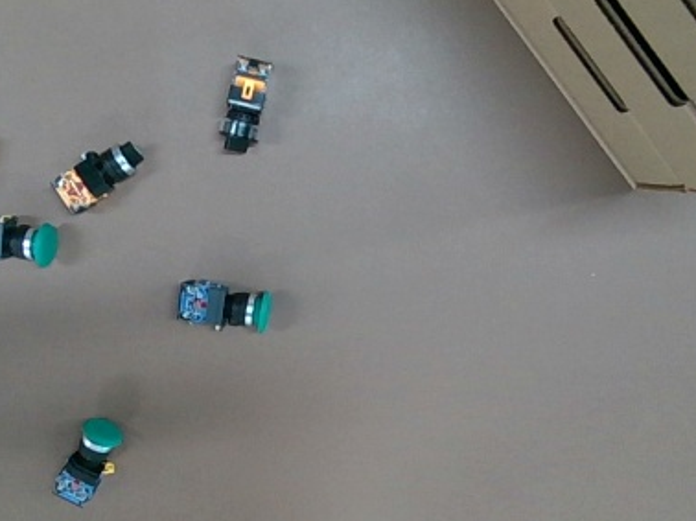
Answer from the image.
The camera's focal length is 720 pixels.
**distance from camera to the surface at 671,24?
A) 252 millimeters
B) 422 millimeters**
B

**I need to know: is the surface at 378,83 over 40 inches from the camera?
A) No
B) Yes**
A

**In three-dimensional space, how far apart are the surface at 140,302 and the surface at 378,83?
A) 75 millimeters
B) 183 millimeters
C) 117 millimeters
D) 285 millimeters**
D

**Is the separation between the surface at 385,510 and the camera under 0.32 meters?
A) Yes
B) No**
B

